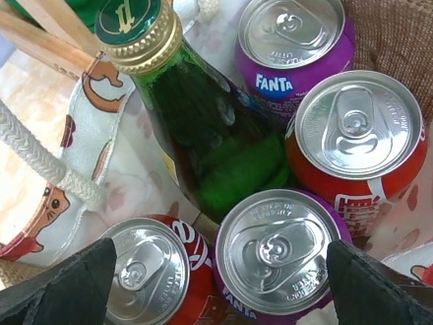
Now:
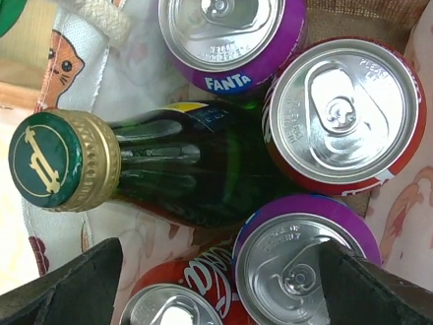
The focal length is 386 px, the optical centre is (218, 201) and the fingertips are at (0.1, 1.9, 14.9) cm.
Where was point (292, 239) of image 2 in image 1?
[283, 214]
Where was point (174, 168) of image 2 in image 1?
[212, 114]
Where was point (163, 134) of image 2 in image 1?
[216, 81]
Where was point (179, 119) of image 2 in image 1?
[230, 85]
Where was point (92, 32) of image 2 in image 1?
out of view
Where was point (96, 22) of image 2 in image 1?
out of view
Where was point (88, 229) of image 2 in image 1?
[110, 148]
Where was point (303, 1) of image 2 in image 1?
[352, 47]
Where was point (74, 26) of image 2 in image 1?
out of view
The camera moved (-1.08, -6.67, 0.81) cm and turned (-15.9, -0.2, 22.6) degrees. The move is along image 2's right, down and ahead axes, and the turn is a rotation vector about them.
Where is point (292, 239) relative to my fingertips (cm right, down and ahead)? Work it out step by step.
In image 1: (283, 214)
Lens distortion: small
Without the rotation = (283, 214) rotated by (15.9, 0.2, -22.6) degrees = (265, 80)
Disparity in y = 80 - 239 = -159 px
Pixels from centre = 80 - 201 = -121 px
Depth = (focal length * move down - pixels from centre * move ahead) / disparity = (386 * (-6.67) - (-121) * 0.81) / (-159) = (-2574.62 - (-98.01)) / (-159) = -2476.61 / (-159) = 15.6 cm
Right of the camera = (x - centre x) * depth / focal length = (292 - 218) * 15.6 / 386 = 3.0 cm
Down from the camera = (y - centre y) * depth / focal length = (239 - 201) * 15.6 / 386 = 1.5 cm
Offset = (right, down, depth) - fingertips = (3.0, 1.5, 15.6) - (0.1, 1.9, 14.9) = (2.9, -0.4, 0.7) cm
Between the fingers? maybe
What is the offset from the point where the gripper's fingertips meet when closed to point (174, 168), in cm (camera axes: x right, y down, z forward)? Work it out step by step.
In image 1: (212, 114)
Lens distortion: small
Without the rotation = (212, 114) rotated by (15.9, 0.2, -22.6) degrees = (154, 4)
Disparity in y = 4 - 168 = -164 px
Pixels from centre = 4 - 201 = -197 px
Depth = (focal length * move down - pixels from centre * move ahead) / disparity = (386 * (-6.67) - (-197) * 0.81) / (-164) = (-2574.62 - (-159.57)) / (-164) = -2415.05 / (-164) = 14.7 cm
Right of the camera = (x - centre x) * depth / focal length = (174 - 218) * 14.7 / 386 = -1.7 cm
Down from the camera = (y - centre y) * depth / focal length = (168 - 201) * 14.7 / 386 = -1.3 cm
Offset = (right, down, depth) - fingertips = (-1.7, -1.3, 14.7) - (0.1, 1.9, 14.9) = (-1.8, -3.2, -0.2) cm
Between the fingers? no
